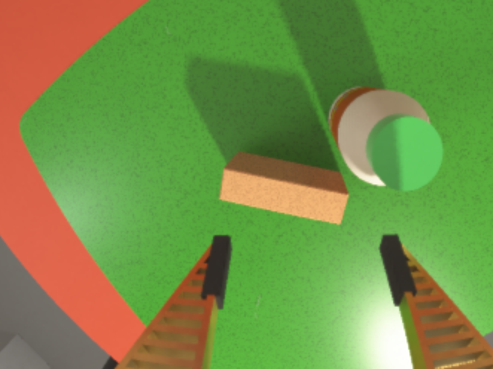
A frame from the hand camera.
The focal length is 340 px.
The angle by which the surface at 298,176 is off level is 89°.
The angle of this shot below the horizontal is 70°.
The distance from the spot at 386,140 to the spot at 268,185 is 0.092 m.
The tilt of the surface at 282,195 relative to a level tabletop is 0°.
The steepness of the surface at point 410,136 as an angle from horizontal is 0°.
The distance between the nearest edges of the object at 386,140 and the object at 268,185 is 0.018 m.
